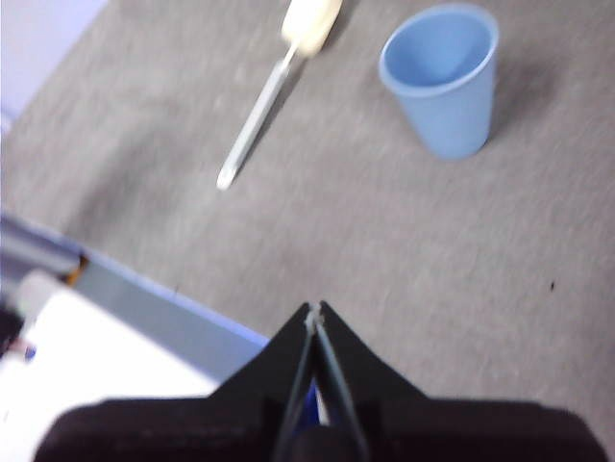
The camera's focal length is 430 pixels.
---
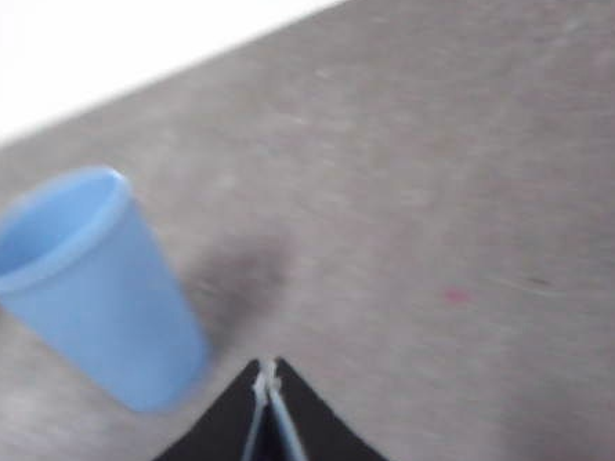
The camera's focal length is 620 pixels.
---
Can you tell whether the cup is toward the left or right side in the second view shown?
left
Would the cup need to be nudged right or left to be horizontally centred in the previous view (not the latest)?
left
